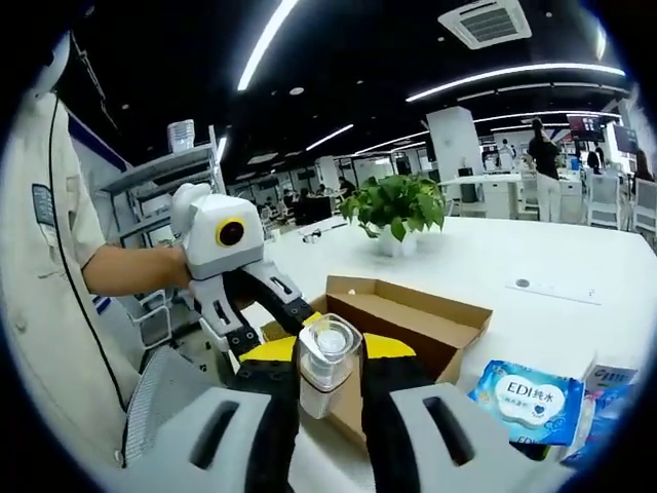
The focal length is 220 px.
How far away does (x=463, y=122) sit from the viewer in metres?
4.07

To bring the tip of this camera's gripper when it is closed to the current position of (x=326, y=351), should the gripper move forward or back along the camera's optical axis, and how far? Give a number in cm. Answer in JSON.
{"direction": "back", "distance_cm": 2.9}

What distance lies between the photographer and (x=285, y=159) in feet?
19.45

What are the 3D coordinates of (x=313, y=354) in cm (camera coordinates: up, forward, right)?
(-5.7, 9.9, -0.8)

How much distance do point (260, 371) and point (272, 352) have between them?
0.02m

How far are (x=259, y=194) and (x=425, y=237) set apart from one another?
5963mm

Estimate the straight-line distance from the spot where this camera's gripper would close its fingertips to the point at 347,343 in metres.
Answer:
0.03

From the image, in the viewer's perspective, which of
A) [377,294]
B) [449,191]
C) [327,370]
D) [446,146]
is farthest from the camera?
[446,146]

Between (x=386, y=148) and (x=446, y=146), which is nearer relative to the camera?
(x=446, y=146)

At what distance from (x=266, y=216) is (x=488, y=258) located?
5.43 meters

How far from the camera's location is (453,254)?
2.100 ft

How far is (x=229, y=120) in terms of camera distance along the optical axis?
310.4 centimetres

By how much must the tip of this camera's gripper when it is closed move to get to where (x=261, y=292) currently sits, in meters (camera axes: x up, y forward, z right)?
(0.009, 0.066, -0.075)

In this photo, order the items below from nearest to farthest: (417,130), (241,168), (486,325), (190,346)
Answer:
(486,325), (190,346), (417,130), (241,168)

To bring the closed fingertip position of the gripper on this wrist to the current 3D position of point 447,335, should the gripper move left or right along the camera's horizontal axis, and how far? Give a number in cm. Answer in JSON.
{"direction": "right", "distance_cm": 16.4}

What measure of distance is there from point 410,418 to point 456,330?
1.063ft

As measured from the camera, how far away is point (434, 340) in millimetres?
233

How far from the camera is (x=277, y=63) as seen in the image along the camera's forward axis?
190.5cm

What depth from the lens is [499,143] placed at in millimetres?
4255

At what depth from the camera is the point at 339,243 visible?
109.9 cm

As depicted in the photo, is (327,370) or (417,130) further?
(417,130)

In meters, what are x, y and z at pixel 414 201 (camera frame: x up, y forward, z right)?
(0.129, 0.643, 0.269)

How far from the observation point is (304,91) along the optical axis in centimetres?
285.4

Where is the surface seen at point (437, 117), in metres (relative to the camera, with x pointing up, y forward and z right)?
(3.267, 4.458, 2.832)

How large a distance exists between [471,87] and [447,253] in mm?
4913

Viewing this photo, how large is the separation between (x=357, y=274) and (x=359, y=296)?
0.744 ft

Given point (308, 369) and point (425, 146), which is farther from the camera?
point (425, 146)
